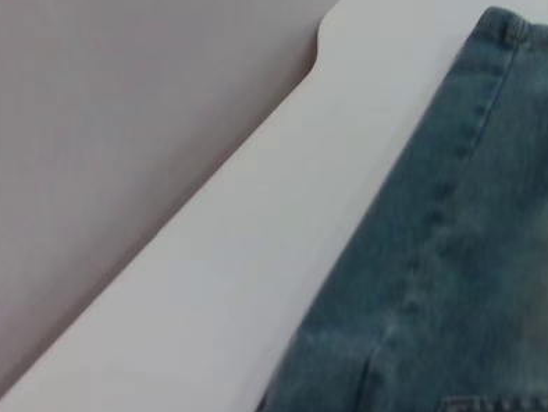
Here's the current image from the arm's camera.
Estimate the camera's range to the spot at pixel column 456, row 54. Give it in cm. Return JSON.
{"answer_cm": 55.3}
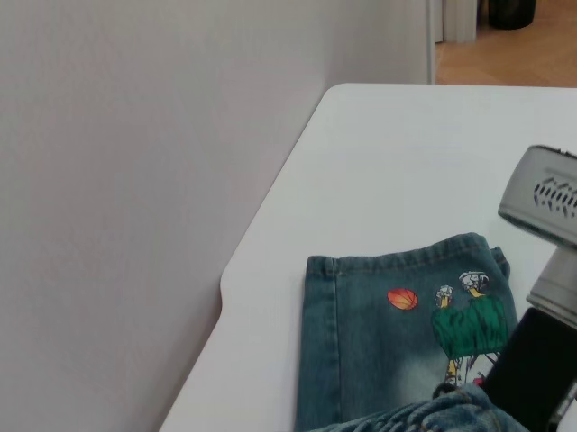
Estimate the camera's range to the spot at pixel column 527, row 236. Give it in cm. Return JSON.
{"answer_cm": 55.1}
